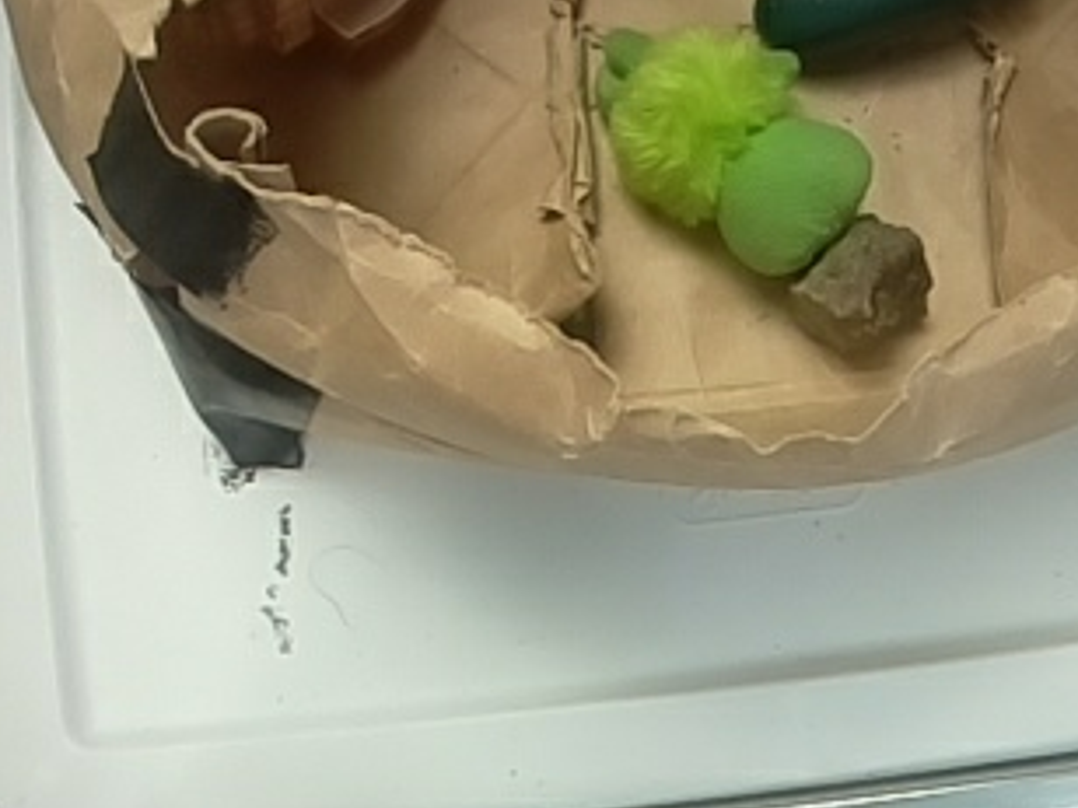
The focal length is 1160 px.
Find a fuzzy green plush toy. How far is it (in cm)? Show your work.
Pixel: (719, 148)
Opposite edges: (675, 219), (776, 51)
Apparent size = √((776 − 675)² + (219 − 51)²) = 196 px
Real size ≈ 4.3 cm
Distance = focal length × real size / apparent size = 1160 × 4.3 / 196 = 25.4 cm
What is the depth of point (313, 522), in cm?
28.1
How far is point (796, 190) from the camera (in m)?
0.251
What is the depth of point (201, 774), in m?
0.277
